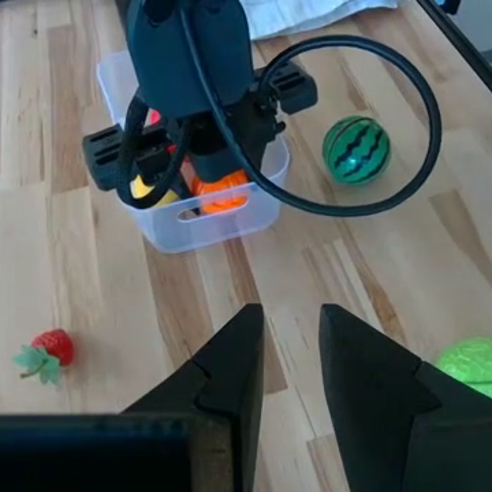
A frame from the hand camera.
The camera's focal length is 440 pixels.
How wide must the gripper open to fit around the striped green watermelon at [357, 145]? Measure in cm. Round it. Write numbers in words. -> six centimetres
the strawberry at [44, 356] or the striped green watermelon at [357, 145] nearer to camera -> the strawberry
